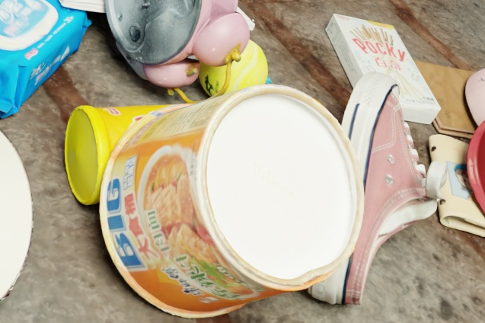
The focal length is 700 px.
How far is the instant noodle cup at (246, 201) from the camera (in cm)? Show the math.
Endpoints: (100, 201), (363, 201)
Physical span ≈ 17.0 cm
Span in the image = 363 − 100 = 263 px
Depth = focal length × physical span / span in the image = 700 × 17.0 / 263 = 45.2 cm
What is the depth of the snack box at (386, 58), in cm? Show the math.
Endpoints: (349, 16), (413, 122)
Physical span ≈ 14.2 cm
Span in the image = √((413 − 349)² + (122 − 16)²) = 124 px
Depth = focal length × physical span / span in the image = 700 × 14.2 / 124 = 80.2 cm
